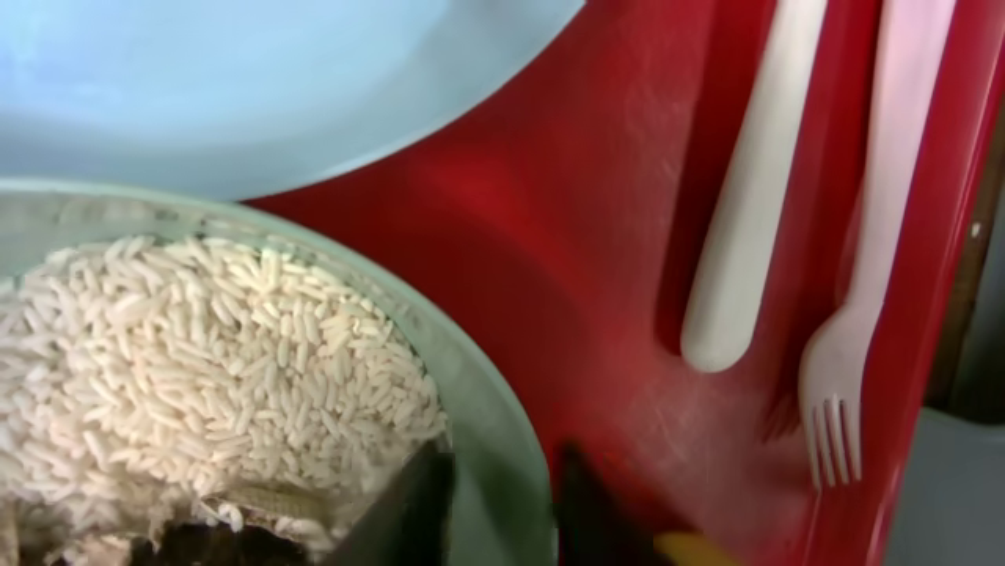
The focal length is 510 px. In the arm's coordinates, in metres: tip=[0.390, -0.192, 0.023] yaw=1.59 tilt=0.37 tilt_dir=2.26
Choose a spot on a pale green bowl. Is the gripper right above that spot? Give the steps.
Pale green bowl: at (471, 378)
Going straight down, the gripper lands at: (496, 461)
Error right in the image ≈ -0.004 m
Error up in the image ≈ 0.016 m
Image right, in the arm's axes = (cos(yaw), sin(yaw)) = (cos(1.59), sin(1.59)) = (-0.019, 1.000)
Image up, in the arm's axes = (-sin(yaw), cos(yaw)) = (-1.000, -0.019)
Move = error right × image right + error up × image up = -0.004 × (-0.019, 1.000) + 0.016 × (-1.000, -0.019) = (-0.016, -0.004) m
Goal = tip + move = (0.390, -0.192) + (-0.016, -0.004) = (0.374, -0.196) m
Length of the move = √((-0.016)² + (-0.004)²) = 0.016 m
Lined up (within 0.02 m)? 0.016 < 0.02, so yes
